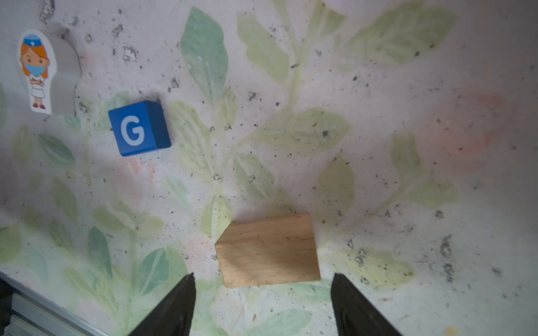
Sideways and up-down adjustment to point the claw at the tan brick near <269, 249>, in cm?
0.5 right, 0.3 up
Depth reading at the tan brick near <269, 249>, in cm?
11.0
